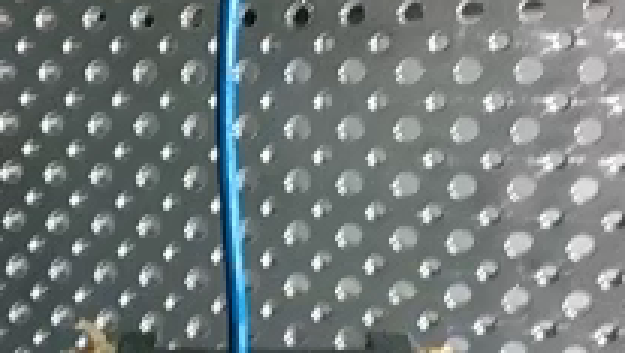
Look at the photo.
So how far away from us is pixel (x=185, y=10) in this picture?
~34.2 cm
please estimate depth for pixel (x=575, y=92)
~31.5 cm
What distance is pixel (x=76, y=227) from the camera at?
~36.1 cm
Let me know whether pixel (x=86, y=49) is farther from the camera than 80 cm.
no
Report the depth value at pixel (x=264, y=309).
~34.7 cm
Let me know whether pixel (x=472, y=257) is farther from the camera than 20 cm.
yes
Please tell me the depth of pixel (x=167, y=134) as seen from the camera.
~34.8 cm
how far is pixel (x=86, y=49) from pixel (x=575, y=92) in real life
~18.0 cm
